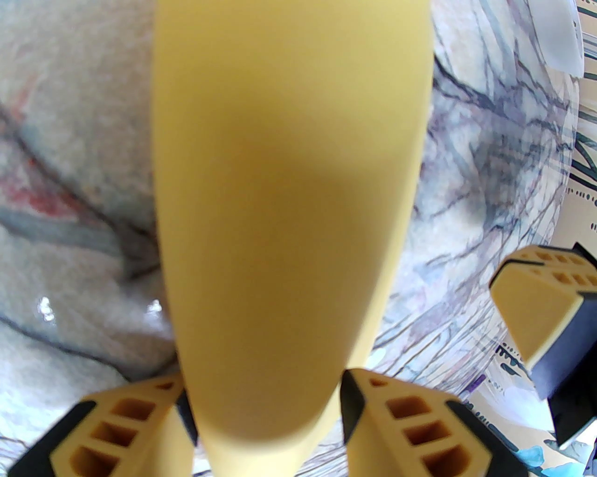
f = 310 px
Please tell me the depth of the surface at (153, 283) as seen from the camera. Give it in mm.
The distance from the camera to the surface at (153, 283) is 70 millimeters.
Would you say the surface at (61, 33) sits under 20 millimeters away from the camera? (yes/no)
No
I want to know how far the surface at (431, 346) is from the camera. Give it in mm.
The depth at the surface at (431, 346) is 185 millimeters.
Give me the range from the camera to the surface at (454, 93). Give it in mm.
In this image, the depth of the surface at (454, 93) is roughly 90 millimeters.
